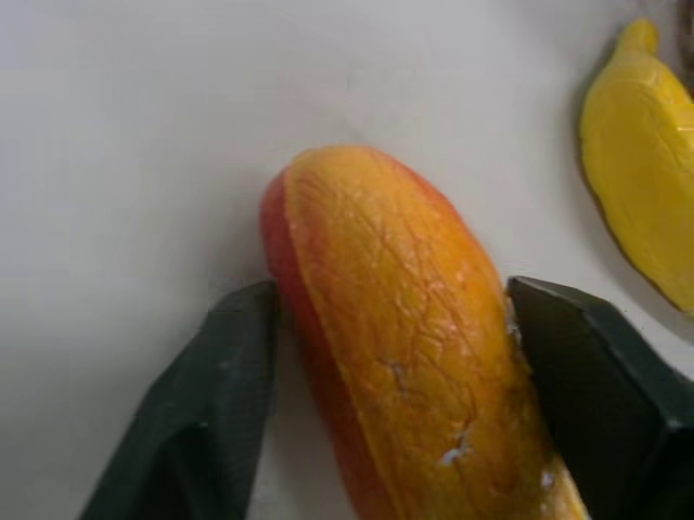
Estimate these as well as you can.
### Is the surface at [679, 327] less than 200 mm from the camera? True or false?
true

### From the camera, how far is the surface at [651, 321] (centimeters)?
14.9 cm from the camera.

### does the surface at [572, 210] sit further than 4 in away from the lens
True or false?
true

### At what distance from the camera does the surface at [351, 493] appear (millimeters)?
77 mm.

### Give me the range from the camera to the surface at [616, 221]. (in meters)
Maybe 0.154 m.

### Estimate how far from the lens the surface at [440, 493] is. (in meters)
Close to 0.067 m.

